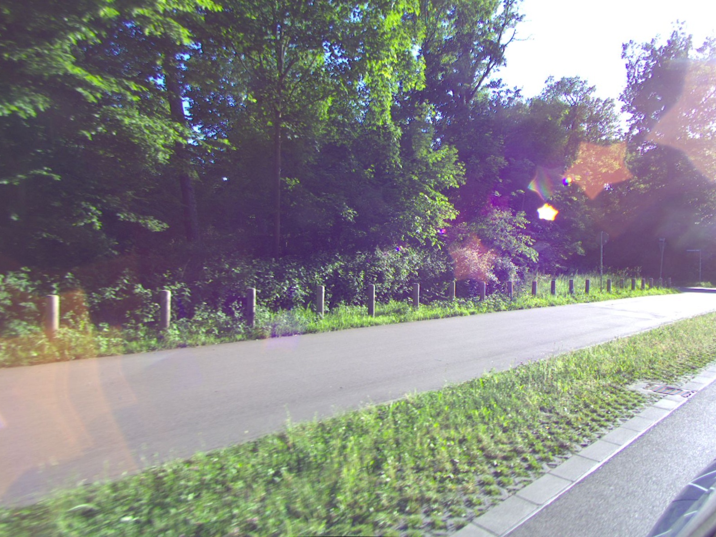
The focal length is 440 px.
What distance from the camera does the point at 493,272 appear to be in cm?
1577

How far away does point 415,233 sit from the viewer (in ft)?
47.0

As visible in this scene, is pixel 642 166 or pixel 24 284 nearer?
pixel 24 284

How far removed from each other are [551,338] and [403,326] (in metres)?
3.01

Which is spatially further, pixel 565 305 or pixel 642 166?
pixel 642 166

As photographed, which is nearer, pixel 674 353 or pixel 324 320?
pixel 674 353

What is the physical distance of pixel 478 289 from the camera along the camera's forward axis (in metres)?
14.8

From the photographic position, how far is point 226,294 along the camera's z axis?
30.2 ft

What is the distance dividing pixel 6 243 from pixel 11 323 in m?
2.14

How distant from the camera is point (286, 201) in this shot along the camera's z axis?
1352cm

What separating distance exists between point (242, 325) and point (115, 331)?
6.82 feet

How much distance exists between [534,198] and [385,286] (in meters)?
15.4

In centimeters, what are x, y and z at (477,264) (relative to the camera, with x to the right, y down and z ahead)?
(400, -12, 1496)

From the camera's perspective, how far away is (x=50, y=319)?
723cm

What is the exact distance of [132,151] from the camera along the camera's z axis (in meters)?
8.01

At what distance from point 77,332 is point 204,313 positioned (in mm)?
2089

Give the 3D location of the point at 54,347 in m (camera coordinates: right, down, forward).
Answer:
(-4.32, 1.08, 6.22)

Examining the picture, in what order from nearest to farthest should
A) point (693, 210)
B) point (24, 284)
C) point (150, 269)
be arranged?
point (24, 284), point (150, 269), point (693, 210)

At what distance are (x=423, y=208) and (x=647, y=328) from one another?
22.2 ft

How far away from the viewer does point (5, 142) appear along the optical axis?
7218 mm

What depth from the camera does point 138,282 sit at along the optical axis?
797 cm

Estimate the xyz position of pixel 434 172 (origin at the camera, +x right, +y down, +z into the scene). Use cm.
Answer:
(243, -296, 1418)

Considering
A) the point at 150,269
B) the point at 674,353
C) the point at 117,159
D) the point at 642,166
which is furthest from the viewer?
the point at 642,166
